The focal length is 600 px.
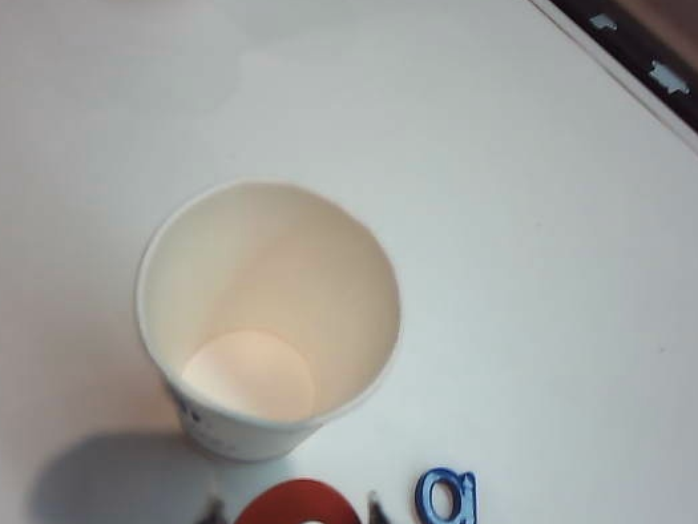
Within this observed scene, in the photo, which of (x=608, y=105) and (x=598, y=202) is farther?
(x=608, y=105)

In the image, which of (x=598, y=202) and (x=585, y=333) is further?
(x=598, y=202)

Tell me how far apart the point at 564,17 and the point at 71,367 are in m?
0.383

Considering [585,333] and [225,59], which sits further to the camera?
[225,59]

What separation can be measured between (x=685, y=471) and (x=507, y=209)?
5.72 inches

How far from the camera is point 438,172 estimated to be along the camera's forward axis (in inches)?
12.55

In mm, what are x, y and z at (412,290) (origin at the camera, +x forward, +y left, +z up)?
(276, -29, -13)

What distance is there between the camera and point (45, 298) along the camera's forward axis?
233mm

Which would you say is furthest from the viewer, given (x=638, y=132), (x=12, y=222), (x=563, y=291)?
(x=638, y=132)

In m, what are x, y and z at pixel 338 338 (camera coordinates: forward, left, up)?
(0.204, 0.004, -0.026)

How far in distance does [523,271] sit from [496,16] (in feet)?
0.654

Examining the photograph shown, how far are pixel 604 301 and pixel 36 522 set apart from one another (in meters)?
0.259

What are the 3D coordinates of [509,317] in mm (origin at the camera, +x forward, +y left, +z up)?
(282, -75, -26)

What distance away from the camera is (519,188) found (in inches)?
12.88

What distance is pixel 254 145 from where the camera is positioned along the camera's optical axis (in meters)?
0.298

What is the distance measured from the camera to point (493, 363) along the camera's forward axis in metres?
0.266

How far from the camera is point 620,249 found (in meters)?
0.322

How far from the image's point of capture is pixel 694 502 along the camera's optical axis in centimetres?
25.4

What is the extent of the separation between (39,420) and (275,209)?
11.4 centimetres

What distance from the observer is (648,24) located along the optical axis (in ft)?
1.477

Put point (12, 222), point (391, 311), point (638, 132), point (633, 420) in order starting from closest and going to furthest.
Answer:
point (391, 311), point (12, 222), point (633, 420), point (638, 132)

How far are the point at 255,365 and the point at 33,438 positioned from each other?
0.079 meters

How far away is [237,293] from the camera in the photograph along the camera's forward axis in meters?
0.216
